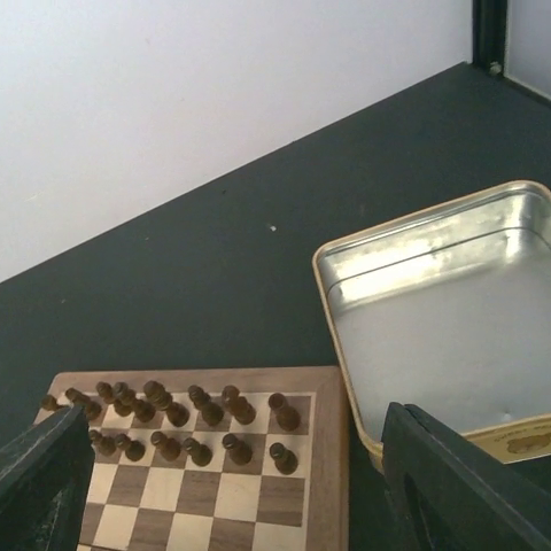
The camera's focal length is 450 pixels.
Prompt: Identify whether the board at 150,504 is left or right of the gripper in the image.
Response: left

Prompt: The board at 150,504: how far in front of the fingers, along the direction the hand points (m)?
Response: 0.147 meters

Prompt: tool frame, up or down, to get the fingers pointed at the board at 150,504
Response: down

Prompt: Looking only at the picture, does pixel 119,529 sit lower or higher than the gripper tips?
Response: lower

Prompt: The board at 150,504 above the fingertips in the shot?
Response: no

